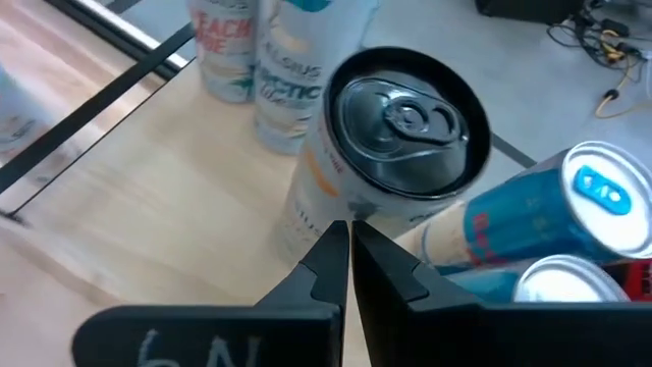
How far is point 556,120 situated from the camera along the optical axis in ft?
5.765

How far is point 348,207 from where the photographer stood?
4.41 inches

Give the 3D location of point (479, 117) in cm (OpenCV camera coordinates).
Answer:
(5.1, -2.0, 10.8)

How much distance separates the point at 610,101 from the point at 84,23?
98.06 inches

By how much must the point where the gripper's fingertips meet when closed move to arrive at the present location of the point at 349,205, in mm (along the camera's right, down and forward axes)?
(-2, -10, 2)

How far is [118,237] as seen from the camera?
21.2 cm

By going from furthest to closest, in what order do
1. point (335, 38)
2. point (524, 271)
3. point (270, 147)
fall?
point (270, 147), point (335, 38), point (524, 271)

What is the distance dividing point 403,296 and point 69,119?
22.6cm

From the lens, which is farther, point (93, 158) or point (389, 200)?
point (93, 158)

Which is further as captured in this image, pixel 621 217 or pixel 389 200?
pixel 621 217

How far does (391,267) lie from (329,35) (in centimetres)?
11.1

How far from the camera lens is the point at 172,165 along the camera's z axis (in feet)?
0.777

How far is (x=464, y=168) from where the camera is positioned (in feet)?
0.333

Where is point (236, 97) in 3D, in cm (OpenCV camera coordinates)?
(-6.7, -6.4, 25.4)

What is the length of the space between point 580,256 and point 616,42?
282.1 cm

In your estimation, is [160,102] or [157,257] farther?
[160,102]

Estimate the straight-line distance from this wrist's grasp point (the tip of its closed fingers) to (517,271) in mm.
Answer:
65

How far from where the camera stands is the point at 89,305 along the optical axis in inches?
12.46

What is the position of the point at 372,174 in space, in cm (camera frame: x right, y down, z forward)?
(1.4, -0.2, 9.6)

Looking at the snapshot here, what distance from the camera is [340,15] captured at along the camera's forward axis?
0.449ft

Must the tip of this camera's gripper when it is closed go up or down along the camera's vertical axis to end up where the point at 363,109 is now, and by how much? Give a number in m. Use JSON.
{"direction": "up", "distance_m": 0.041}

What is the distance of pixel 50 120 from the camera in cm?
29.9

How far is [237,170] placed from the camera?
0.246m

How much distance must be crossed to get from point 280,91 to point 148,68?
0.106 m

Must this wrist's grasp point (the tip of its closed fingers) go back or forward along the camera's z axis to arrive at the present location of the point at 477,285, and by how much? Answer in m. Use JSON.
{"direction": "forward", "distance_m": 0.031}

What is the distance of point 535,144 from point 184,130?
1841 mm

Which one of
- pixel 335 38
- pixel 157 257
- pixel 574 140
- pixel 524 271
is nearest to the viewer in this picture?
pixel 524 271
